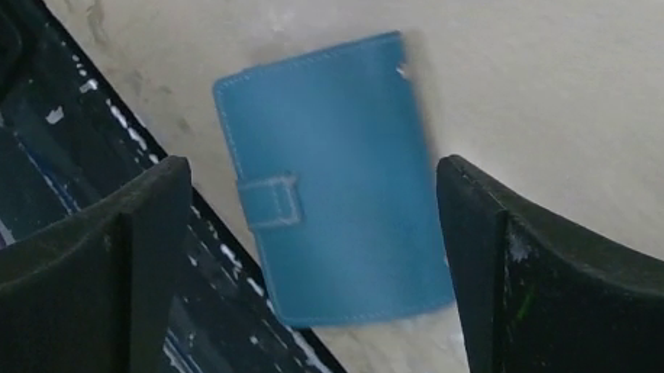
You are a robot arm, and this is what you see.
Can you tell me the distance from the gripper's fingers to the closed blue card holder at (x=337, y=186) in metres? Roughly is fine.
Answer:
Approx. 0.06 m
